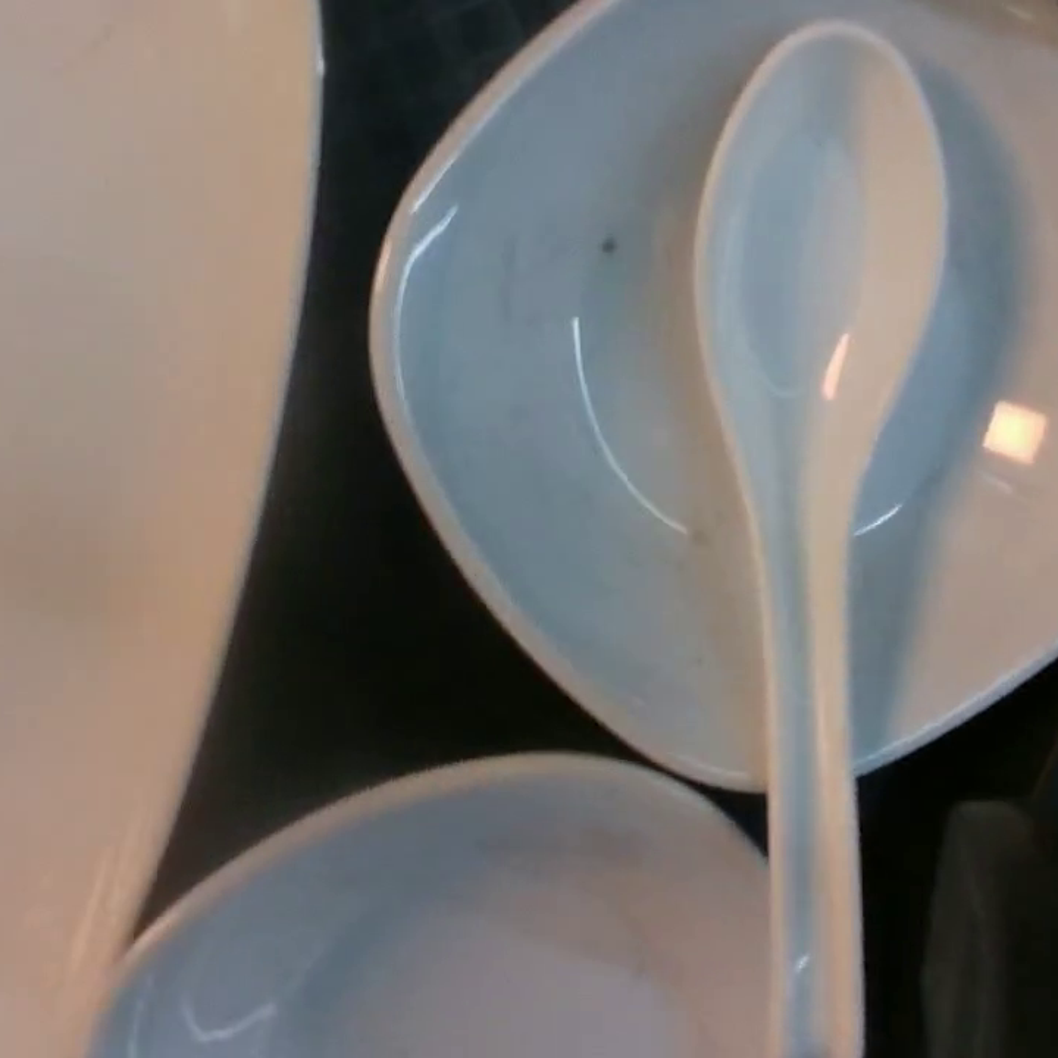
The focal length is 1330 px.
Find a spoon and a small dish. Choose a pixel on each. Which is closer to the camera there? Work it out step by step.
Spoon: at (819, 262), depth ≈ 21.4 cm
Small dish: at (512, 908), depth ≈ 24.1 cm
Depths: 21.4 < 24.1
Closer to the camera: spoon
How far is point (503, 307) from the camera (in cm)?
20.6
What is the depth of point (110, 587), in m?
0.220
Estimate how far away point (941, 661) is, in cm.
22.6
